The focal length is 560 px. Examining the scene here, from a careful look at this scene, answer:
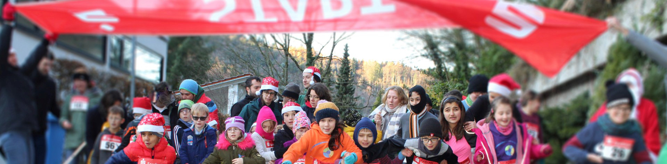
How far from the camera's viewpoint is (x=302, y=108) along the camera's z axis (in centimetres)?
702

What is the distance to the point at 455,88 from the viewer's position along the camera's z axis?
22.9 feet

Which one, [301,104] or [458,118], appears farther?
[301,104]

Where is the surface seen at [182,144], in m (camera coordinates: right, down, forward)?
(-1.76, 0.73, 6.54)

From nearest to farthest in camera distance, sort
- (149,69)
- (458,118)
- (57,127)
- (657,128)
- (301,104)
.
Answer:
(657,128) < (57,127) < (149,69) < (458,118) < (301,104)

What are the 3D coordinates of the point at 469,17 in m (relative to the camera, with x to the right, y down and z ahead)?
(0.94, -0.45, 3.88)

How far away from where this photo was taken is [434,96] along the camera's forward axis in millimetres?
7445

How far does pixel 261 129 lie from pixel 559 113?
3761mm

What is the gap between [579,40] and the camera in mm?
3695

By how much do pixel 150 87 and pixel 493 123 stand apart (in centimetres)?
296

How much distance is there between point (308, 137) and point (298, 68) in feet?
6.37

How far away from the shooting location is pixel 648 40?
3461mm

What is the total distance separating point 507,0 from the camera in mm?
4316

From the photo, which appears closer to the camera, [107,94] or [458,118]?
[107,94]

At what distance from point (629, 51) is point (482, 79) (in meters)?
1.30

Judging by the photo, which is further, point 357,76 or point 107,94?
point 357,76

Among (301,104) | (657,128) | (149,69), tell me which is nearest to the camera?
(657,128)

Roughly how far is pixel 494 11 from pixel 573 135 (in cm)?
96

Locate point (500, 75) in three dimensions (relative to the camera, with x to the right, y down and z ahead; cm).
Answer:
(121, -5, 405)

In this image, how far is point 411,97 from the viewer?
6.40 m

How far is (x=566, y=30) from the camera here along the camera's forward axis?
3.74 m

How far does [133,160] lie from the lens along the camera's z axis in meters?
5.31

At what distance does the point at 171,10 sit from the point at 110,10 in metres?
0.46
